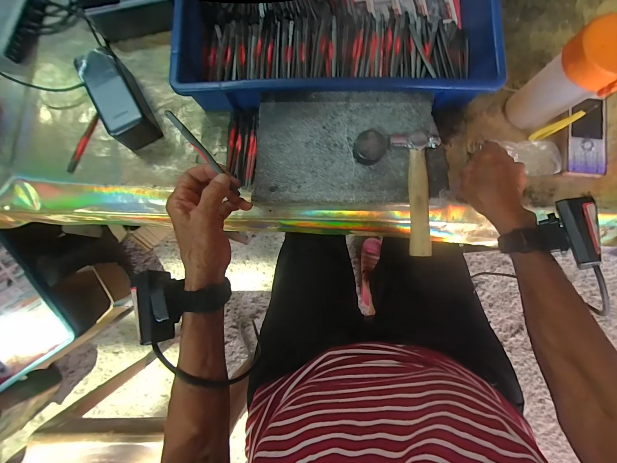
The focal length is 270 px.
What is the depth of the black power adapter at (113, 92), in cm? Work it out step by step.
Opposite edges: (93, 49), (143, 147)
Real span across the view ≈ 15.7 cm
Apparent span = √((143 − 93)² + (147 − 49)²) = 110 px
Depth = focal length × real span / apparent span = 270 × 15.7 / 110 = 38.5 cm
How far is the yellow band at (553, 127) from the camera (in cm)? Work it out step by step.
Opposite edges: (529, 140), (585, 111)
Real span across the view ≈ 8.4 cm
Apparent span = √((585 − 529)² + (140 − 111)²) = 63 px
Depth = focal length × real span / apparent span = 270 × 8.4 / 63 = 36.0 cm
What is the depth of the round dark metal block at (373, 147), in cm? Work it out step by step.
Opposite edges: (352, 147), (389, 147)
Real span across the view ≈ 4.5 cm
Apparent span = 389 − 352 = 37 px
Depth = focal length × real span / apparent span = 270 × 4.5 / 37 = 32.8 cm
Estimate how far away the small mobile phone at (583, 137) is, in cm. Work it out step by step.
Opposite edges: (589, 99), (586, 175)
Real span across the view ≈ 11.0 cm
Apparent span = √((589 − 586)² + (175 − 99)²) = 76 px
Depth = focal length × real span / apparent span = 270 × 11.0 / 76 = 39.1 cm
